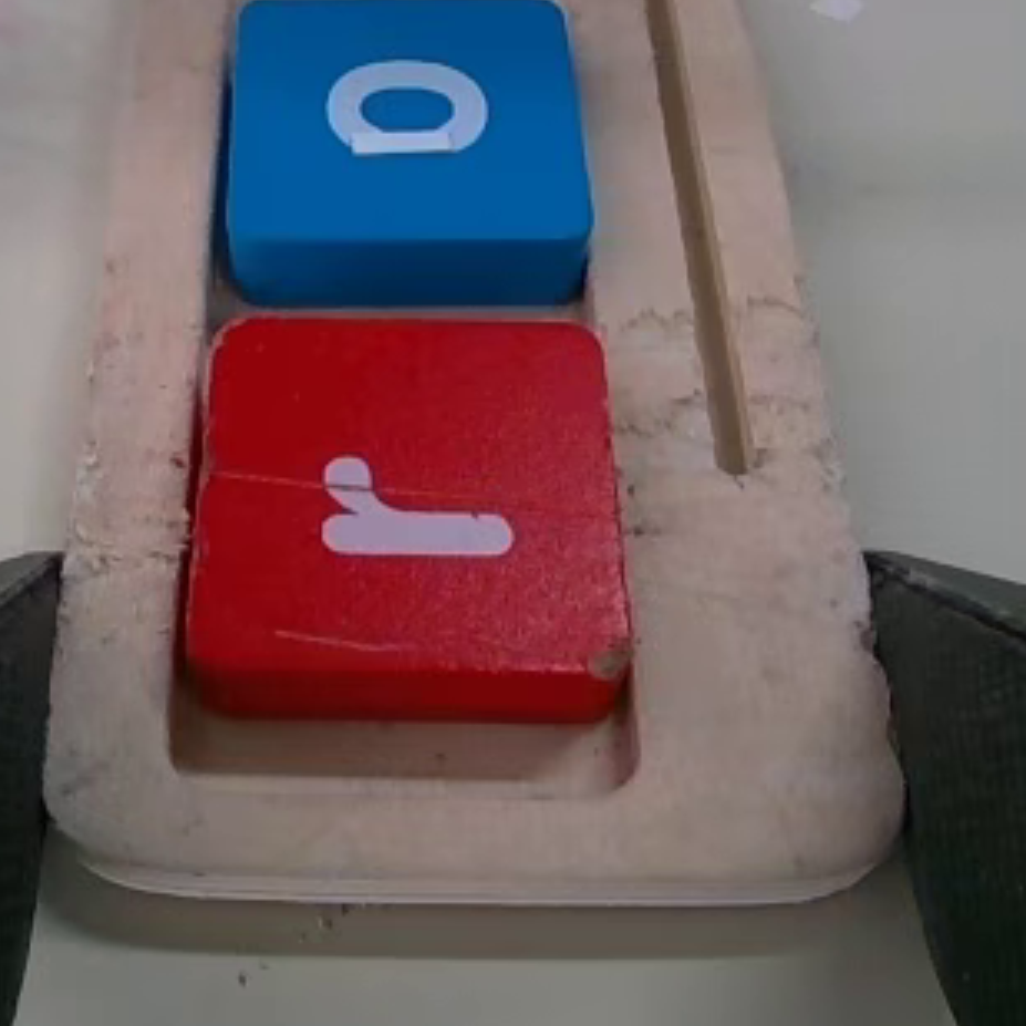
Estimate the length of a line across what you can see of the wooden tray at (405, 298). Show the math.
Actual span ≈ 5.6 cm
Edge pixels: (101, 298), (801, 298)
Apparent span = 801 - 101 = 700 px
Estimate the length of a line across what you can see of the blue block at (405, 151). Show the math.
Actual span ≈ 2.8 cm
Edge pixels: (227, 151), (582, 151)
Apparent span = 582 - 227 = 355 px
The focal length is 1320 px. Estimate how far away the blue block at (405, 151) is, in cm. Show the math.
Distance = focal length · actual span / apparent span = 1320 · 2.8 / 355 = 10.4 cm
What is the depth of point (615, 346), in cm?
10.3
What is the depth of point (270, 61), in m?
0.109
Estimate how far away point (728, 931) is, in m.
0.085
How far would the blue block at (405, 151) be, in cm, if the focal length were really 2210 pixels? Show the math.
Distance = focal length · actual span / apparent span = 2210 · 2.8 / 355 = 17.4 cm
